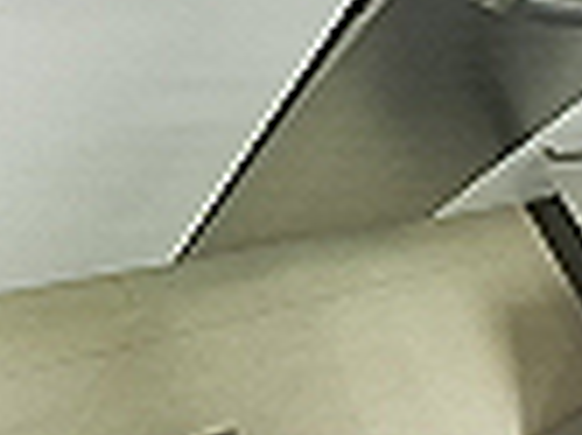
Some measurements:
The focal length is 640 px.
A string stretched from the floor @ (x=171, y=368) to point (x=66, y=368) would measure 17 centimeters.
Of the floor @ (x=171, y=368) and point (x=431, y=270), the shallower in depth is the floor @ (x=171, y=368).
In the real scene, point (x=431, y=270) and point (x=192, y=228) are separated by 71 centimeters, point to point.
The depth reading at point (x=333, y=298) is 135 centimeters.
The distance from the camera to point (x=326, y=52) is 70 centimeters.
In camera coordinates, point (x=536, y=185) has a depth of 159 centimeters.
